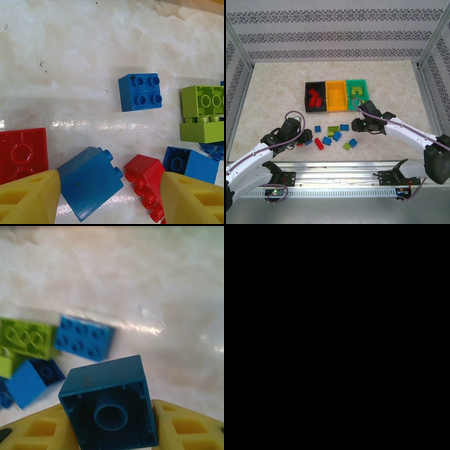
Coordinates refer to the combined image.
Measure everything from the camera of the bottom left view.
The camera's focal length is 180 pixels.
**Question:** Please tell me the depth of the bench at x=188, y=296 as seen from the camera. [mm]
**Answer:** 148 mm

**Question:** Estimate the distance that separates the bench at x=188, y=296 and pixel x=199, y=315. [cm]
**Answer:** 1.8 cm

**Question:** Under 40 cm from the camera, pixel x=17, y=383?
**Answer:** Yep

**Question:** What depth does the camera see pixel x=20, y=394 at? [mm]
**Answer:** 169 mm

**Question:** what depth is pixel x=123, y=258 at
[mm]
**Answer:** 165 mm

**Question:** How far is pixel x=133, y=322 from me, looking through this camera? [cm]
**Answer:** 16.4 cm

